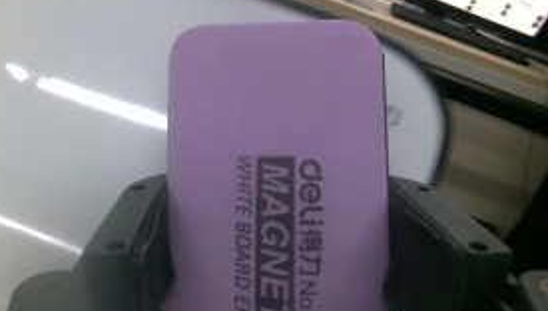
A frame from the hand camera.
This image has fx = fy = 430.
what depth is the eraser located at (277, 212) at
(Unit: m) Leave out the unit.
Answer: 0.086
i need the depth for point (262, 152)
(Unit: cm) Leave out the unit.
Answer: 8.6
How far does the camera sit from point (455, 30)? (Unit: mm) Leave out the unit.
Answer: 1500
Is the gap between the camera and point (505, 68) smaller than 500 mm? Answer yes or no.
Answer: no
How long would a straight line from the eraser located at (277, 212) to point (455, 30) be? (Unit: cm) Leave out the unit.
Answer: 158.7
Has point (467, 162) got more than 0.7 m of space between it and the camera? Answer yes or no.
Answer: yes
